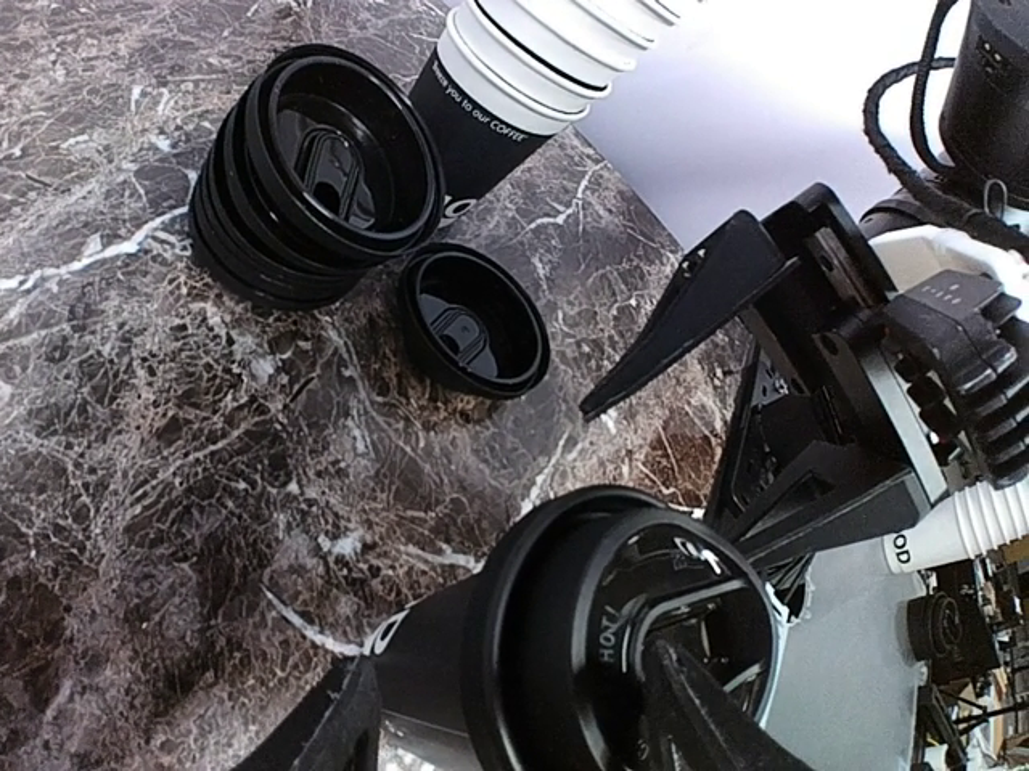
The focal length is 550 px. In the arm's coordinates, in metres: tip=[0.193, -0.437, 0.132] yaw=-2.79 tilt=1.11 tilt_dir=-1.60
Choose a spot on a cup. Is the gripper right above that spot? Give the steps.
Cup: pixel (595, 643)
Going straight down, the gripper lands at: (514, 680)
Error right in the picture ≈ 0.013 m
Error up in the picture ≈ 0.007 m
Picture right, in the arm's axes = (cos(yaw), sin(yaw)) = (cos(-2.79), sin(-2.79)) = (-0.939, -0.344)
Picture up, in the arm's axes = (-sin(yaw), cos(yaw)) = (0.344, -0.939)
Move = error right × picture right + error up × picture up = 0.013 × (-0.939, -0.344) + 0.007 × (0.344, -0.939) = (-0.010, -0.011) m
New position = tip + move = (0.193, -0.437) + (-0.010, -0.011) = (0.183, -0.448) m
Distance to move = √((-0.010)² + (-0.011)²) = 0.015 m
Lined up (within 0.02 m)? 0.015 < 0.02, so yes
